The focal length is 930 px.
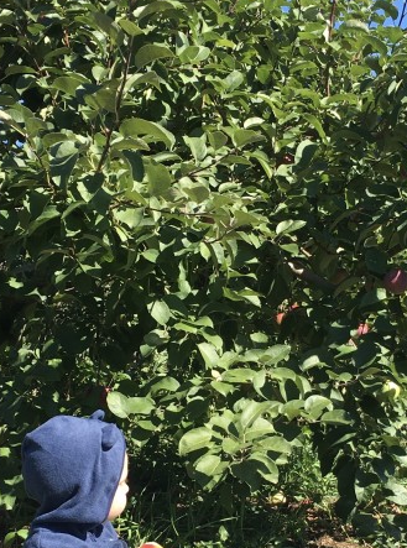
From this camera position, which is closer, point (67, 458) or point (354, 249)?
point (67, 458)

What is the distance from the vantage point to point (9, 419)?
2995 millimetres

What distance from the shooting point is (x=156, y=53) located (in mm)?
2157

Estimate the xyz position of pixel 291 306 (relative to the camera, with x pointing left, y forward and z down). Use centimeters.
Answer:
(-31, 327, 11)

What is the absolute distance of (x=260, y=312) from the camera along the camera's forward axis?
3.20 metres

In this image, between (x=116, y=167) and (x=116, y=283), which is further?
(x=116, y=283)

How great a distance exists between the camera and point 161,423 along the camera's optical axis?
10.1 feet

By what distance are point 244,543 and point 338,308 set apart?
875 mm

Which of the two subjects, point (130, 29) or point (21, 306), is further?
point (21, 306)

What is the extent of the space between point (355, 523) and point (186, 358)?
2.68ft

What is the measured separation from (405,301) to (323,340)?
0.30 meters

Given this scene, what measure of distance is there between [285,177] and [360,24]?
0.62 meters

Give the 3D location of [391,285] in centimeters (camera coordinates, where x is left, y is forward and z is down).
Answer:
(-57, 282, 3)

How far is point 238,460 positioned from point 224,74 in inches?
57.4

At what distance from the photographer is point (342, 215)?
9.71ft

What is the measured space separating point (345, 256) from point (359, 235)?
0.65 ft

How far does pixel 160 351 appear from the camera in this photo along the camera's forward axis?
2929 mm

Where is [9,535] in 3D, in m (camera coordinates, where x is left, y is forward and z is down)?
(0.63, 2.97, 0.84)

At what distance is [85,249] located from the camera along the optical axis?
2.75 metres

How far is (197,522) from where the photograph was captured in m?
3.31

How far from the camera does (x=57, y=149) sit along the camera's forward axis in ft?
7.78

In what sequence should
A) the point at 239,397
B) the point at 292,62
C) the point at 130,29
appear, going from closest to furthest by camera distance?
the point at 130,29 → the point at 239,397 → the point at 292,62

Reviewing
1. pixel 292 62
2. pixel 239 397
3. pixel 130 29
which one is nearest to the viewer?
pixel 130 29
